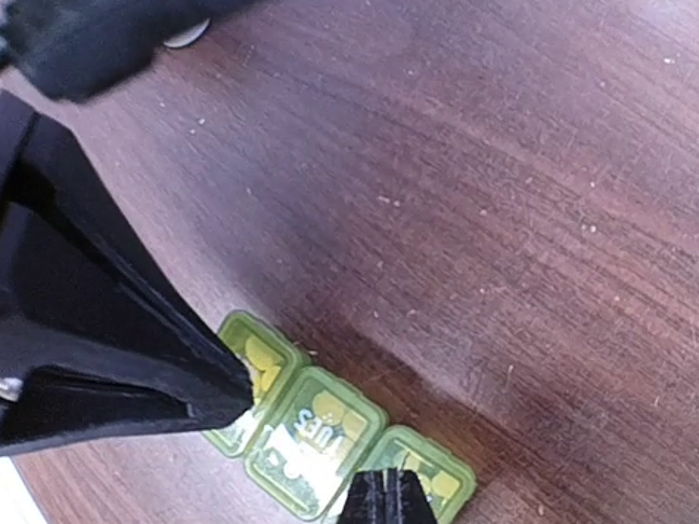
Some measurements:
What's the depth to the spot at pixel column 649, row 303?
0.132 meters
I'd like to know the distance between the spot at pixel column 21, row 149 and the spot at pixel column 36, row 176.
0.005 meters
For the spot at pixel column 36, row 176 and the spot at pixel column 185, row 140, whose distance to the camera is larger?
the spot at pixel column 185, row 140
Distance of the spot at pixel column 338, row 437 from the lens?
0.129 meters
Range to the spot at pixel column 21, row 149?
0.071 meters
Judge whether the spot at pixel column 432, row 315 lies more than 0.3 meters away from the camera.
no
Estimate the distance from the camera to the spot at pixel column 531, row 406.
0.138 meters
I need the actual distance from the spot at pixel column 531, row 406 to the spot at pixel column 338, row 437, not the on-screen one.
0.057 meters
